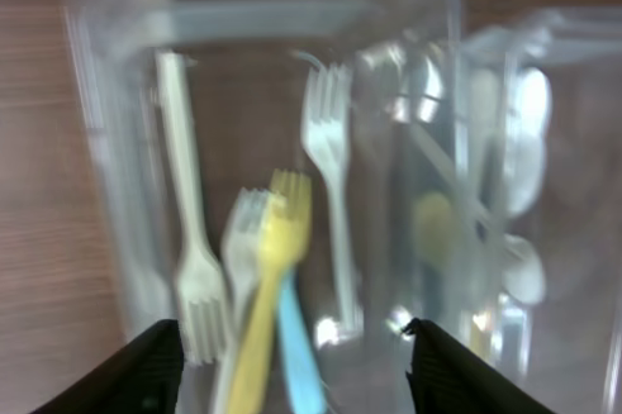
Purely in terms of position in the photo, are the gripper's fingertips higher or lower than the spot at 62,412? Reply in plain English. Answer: In the photo, the gripper's fingertips appear higher than the spot at 62,412.
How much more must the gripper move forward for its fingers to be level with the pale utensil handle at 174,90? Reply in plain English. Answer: Moving straight along its axis, the tool tip reaches the level of the pale utensil handle at 174,90 after 15.1 centimeters.
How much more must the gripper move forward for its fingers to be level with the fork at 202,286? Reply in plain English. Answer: Moving straight along its axis, the tool tip reaches the level of the fork at 202,286 after 12.3 centimeters.
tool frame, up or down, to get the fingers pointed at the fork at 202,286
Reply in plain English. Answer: To aim directly at the fork at 202,286, the end effector must shift, in its own frame, down.
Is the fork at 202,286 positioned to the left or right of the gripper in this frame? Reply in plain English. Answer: The fork at 202,286 lies to the gripper's left.
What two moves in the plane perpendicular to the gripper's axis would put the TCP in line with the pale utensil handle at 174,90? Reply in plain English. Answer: The in-plane displacement from the gripper axis to the pale utensil handle at 174,90 amounts to 6.7 centimeters to the left and 2.6 centimeters up.
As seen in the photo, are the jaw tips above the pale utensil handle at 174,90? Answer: No.
